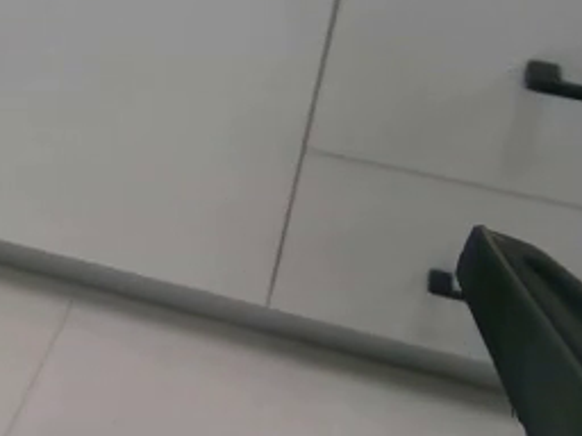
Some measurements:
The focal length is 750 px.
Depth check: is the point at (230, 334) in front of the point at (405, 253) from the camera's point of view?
nope
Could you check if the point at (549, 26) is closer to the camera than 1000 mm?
yep
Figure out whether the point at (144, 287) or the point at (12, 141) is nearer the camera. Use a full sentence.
Comparing the point at (12, 141) and the point at (144, 287), the smaller distance from the camera belongs to the point at (12, 141).
